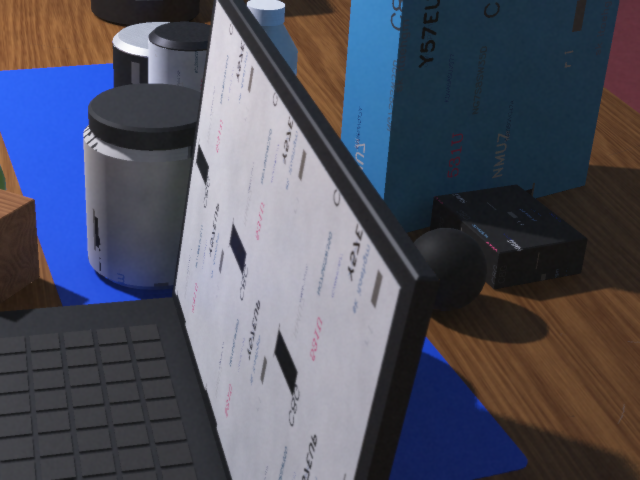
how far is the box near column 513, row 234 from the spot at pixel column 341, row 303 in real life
roughly 15.3 inches
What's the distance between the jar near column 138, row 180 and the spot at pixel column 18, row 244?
roughly 3.5 inches
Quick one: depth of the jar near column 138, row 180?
roughly 27.4 inches
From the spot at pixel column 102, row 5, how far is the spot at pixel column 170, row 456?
roughly 29.5 inches
